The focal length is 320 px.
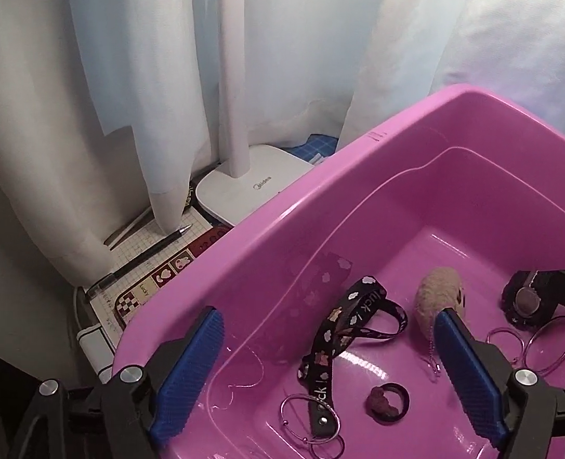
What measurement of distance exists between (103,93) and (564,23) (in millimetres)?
409

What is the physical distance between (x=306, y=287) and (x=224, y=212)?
0.20 m

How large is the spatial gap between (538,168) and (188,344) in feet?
1.02

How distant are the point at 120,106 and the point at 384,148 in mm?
253

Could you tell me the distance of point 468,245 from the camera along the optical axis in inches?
12.85

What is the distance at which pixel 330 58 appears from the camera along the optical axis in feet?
1.19

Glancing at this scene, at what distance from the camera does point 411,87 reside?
0.992ft

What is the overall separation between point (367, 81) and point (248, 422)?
35.2cm

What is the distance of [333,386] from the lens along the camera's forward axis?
252 mm

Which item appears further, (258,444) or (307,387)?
(307,387)

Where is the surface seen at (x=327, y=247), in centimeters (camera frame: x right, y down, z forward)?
(2.7, 1.1, 18.8)

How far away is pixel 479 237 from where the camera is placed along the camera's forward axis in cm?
31.0

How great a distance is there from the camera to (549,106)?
0.641 feet

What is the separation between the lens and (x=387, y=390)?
0.807 feet

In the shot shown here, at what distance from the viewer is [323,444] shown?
0.22m

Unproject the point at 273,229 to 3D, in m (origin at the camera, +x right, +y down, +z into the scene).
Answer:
(-0.004, 0.000, 0.137)

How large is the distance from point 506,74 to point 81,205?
1.453ft

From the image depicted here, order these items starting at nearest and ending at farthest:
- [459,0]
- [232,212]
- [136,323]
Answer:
[136,323] < [459,0] < [232,212]

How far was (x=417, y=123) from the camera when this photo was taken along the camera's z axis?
0.635 ft

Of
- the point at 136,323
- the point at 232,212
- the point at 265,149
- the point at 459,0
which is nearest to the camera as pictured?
the point at 136,323

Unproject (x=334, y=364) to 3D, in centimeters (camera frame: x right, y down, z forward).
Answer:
(4.4, 12.2, 26.4)

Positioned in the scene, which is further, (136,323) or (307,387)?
(307,387)

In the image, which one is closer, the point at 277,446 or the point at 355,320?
the point at 277,446
